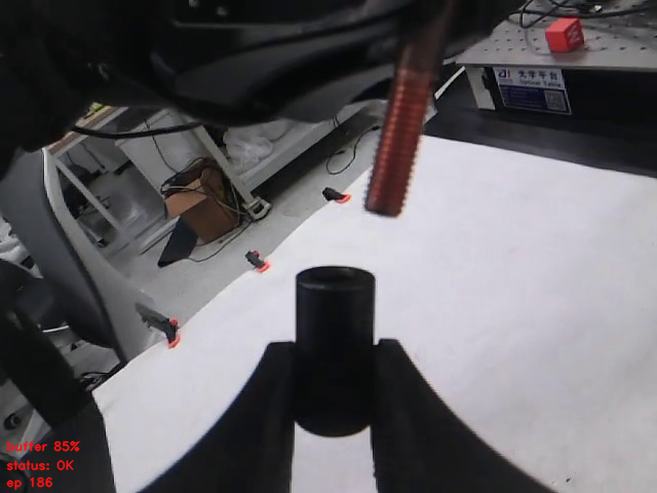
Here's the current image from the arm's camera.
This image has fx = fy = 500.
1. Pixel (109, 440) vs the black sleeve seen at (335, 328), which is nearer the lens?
black sleeve seen at (335, 328)
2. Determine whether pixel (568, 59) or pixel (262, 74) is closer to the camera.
pixel (262, 74)
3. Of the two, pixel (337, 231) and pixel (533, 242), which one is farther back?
pixel (337, 231)
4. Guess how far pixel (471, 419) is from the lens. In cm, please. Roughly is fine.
41
